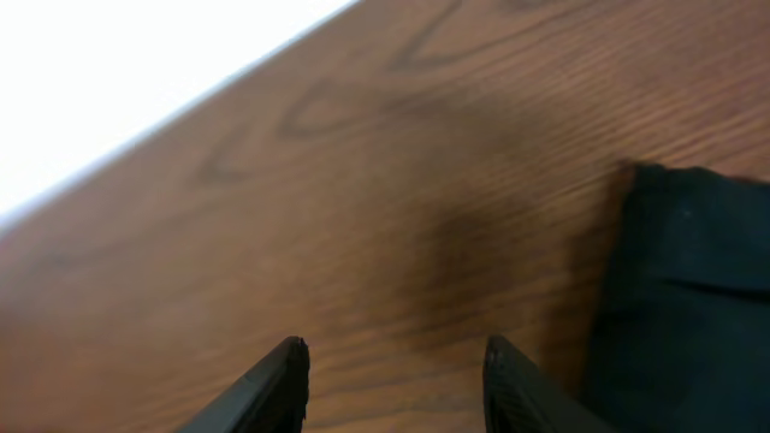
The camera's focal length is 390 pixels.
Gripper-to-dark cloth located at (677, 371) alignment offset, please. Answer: right by 12.6 cm, down by 6.1 cm
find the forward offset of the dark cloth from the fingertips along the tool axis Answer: 5.0 cm
